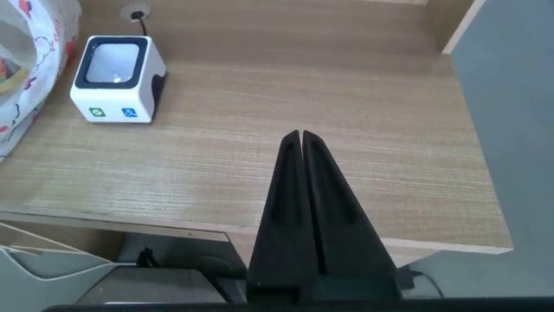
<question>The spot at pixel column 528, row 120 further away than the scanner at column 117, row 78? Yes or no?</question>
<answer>Yes</answer>
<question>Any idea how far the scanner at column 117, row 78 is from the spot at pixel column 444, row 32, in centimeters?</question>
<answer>52.4</answer>
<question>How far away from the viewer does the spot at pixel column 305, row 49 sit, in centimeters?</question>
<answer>49.2</answer>
